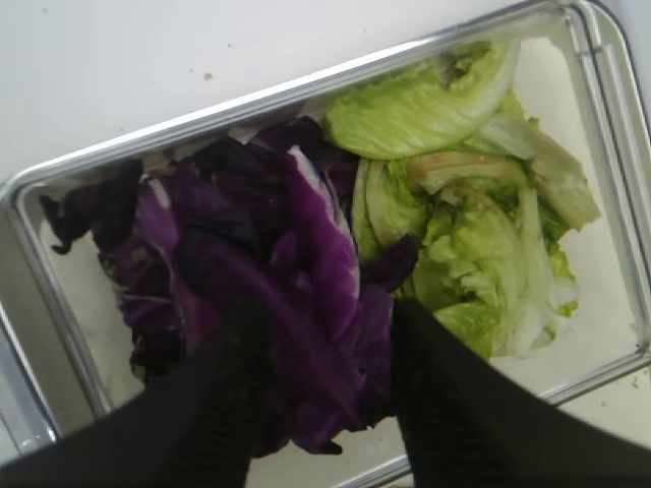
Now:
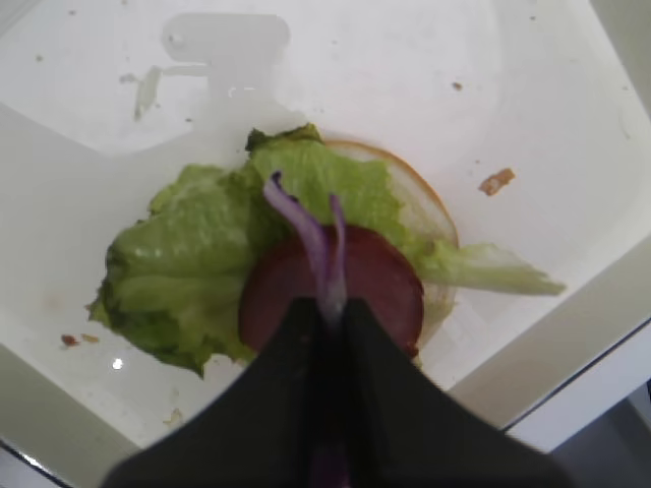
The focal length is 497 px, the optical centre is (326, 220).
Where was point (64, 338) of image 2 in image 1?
out of view
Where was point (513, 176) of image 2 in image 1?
out of view
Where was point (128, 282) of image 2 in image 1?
out of view
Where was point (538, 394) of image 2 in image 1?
out of view
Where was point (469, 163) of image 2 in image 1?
out of view
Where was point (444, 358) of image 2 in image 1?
out of view
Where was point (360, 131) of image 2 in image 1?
out of view
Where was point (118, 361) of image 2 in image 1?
out of view
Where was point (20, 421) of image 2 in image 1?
out of view
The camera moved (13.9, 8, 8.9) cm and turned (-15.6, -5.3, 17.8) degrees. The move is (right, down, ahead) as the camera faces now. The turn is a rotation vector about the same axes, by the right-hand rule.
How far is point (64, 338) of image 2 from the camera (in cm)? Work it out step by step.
Same point in image 1: out of view, so can't triangulate
Depth: about 17.8 cm
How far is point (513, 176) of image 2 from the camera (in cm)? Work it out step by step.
Same point in image 1: out of view, so can't triangulate
Depth: about 18.6 cm
